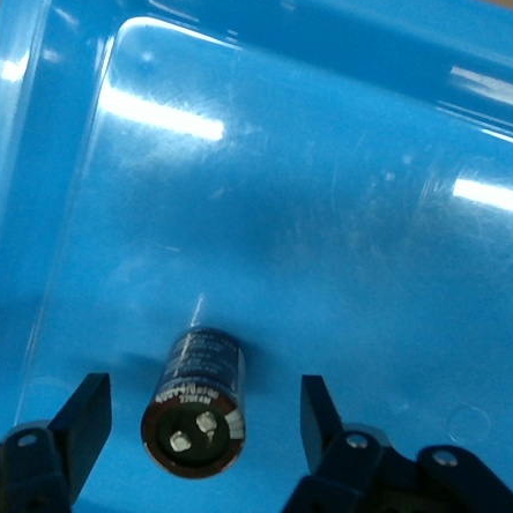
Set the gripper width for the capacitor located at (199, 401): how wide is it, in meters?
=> 0.027
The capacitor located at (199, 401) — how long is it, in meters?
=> 0.051
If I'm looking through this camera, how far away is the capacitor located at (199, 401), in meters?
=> 0.126
